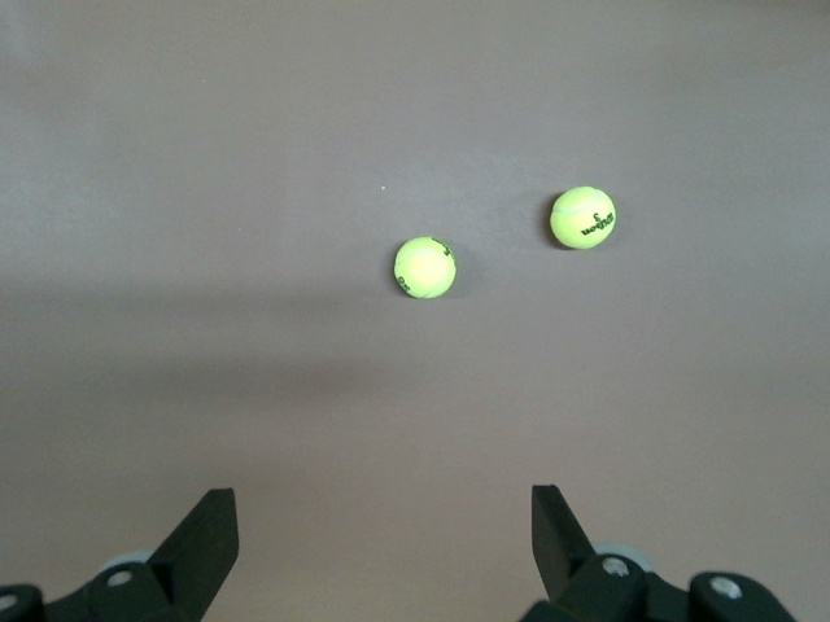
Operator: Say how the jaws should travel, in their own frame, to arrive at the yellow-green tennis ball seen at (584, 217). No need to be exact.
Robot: Right by 193 millimeters, up by 119 millimeters, forward by 388 millimeters
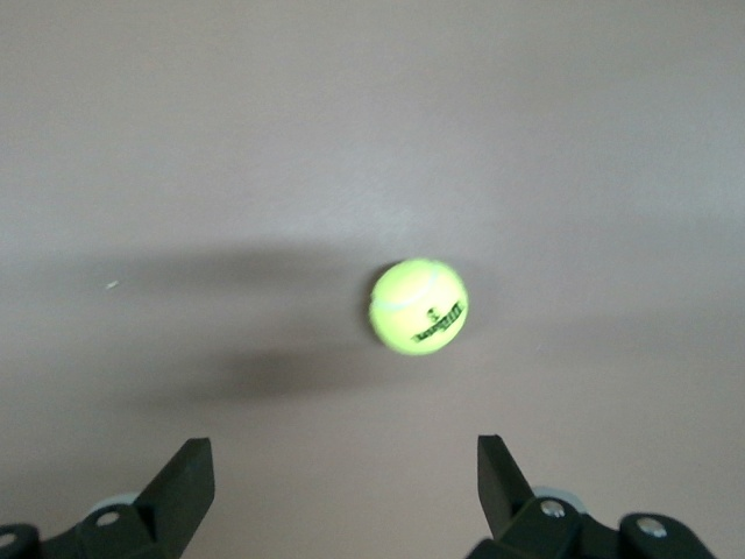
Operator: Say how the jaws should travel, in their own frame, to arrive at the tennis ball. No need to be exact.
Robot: Right by 43 millimeters, up by 32 millimeters, forward by 146 millimeters
